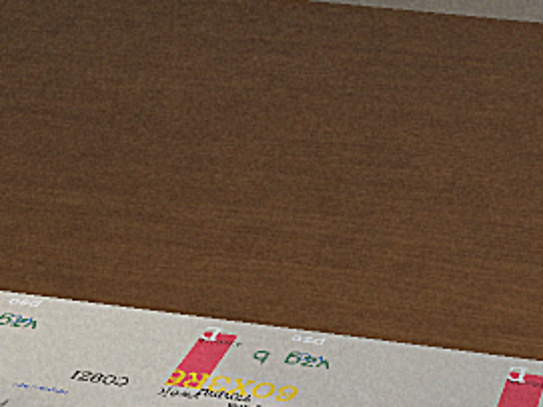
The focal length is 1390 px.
Operator: Verify: the spot at pixel (107, 151) has smaller depth from the camera than the spot at pixel (191, 273).
A. Yes
B. No
Robot: B.
Operator: What is the Euclidean distance between the spot at pixel (485, 121) and the spot at pixel (191, 273)?
A. 0.09 m
B. 0.77 m
C. 0.19 m
D. 0.38 m
Robot: B.
Operator: I'm wondering how far the spot at pixel (107, 151) is from the spot at pixel (137, 173).
A. 0.19 m
B. 0.12 m
Robot: B.
Operator: Depth of the spot at pixel (137, 173) from the viewer?
A. 2.49 m
B. 7.67 m
C. 1.42 m
D. 4.37 m
Robot: A.
Operator: Tell me how far into the scene the spot at pixel (485, 121) sits, measured from the camera.
A. 2.63 m
B. 1.73 m
Robot: A.
